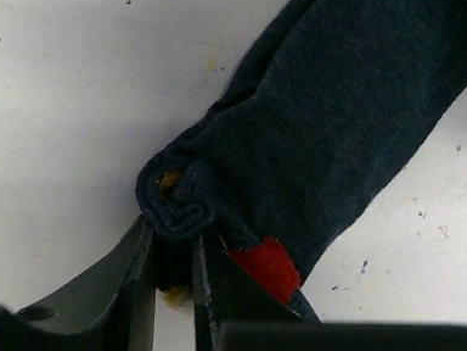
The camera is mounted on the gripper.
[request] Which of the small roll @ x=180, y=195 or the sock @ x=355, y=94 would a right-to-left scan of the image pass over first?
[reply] the sock
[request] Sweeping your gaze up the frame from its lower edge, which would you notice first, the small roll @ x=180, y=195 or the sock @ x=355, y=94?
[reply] the small roll
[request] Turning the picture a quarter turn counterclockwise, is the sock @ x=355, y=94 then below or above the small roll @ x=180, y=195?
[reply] above
